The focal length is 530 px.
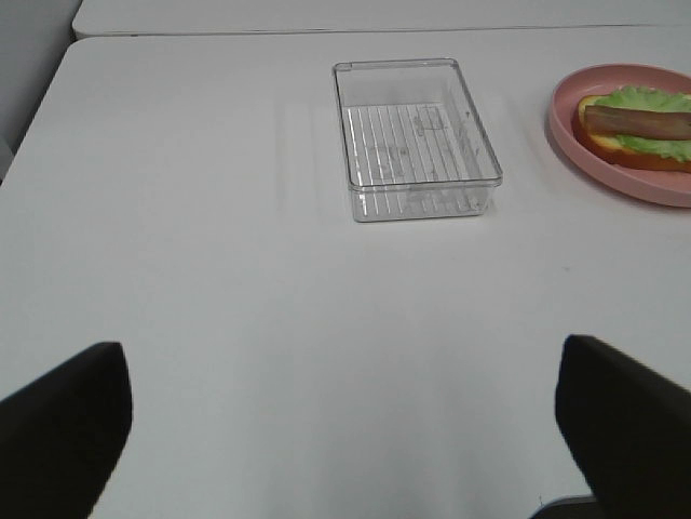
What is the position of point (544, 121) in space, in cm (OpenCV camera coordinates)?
(21.7, -12.3, 57.8)

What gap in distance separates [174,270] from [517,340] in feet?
0.915

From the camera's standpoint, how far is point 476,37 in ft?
2.260

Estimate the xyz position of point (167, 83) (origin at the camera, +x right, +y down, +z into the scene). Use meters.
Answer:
(-0.201, -0.174, 0.615)

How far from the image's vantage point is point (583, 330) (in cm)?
41.0

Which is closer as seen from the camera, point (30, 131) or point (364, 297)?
point (364, 297)

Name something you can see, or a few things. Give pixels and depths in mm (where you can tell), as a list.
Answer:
- clear tray (416, 142)
- table (217, 281): 436 mm

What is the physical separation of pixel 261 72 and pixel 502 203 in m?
0.323

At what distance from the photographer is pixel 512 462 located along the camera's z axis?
34.5 centimetres

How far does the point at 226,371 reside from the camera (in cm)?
38.4

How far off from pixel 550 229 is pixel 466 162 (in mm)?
104

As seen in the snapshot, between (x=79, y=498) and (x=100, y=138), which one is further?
(x=100, y=138)

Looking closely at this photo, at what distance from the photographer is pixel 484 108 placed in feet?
1.939

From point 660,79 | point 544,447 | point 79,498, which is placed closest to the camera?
point 79,498

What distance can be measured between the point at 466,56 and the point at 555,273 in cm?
33.0

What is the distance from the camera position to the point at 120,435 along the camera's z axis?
0.378 ft

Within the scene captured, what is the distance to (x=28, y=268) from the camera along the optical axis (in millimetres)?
443

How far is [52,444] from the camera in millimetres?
91
